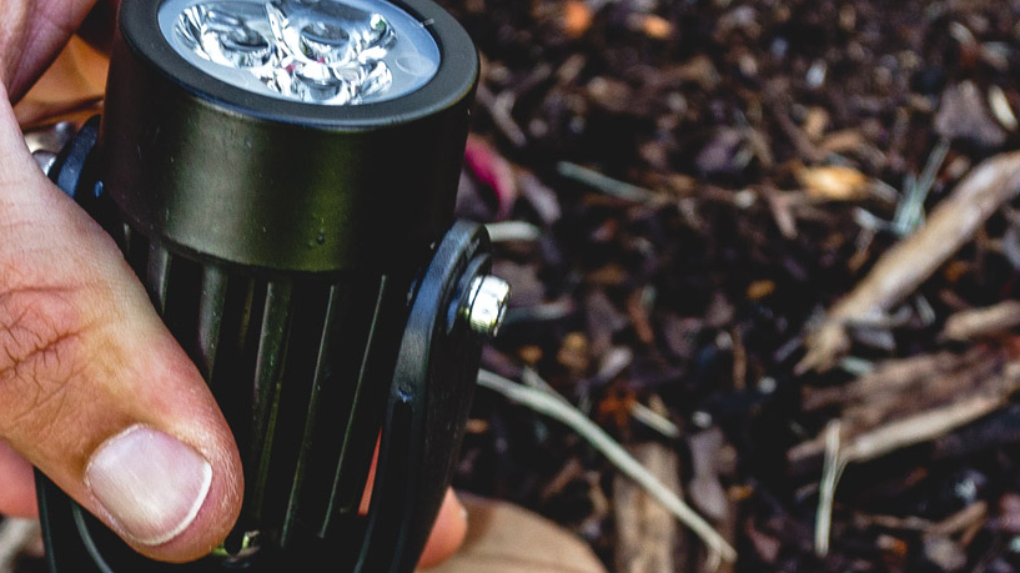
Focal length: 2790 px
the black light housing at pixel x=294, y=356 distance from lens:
42.6 cm
